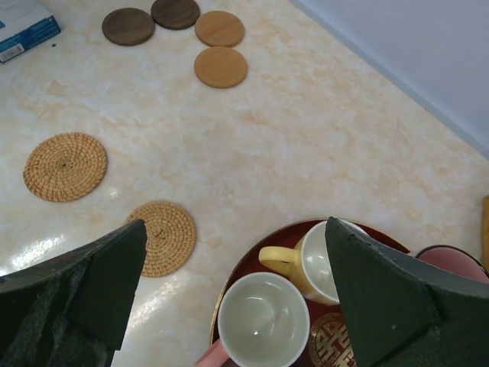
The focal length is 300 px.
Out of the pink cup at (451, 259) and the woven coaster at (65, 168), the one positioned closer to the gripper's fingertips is the pink cup.
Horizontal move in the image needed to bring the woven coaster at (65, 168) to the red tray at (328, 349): right.
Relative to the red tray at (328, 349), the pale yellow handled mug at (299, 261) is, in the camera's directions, 0.046 meters left, 0.120 meters up and 0.061 meters back.
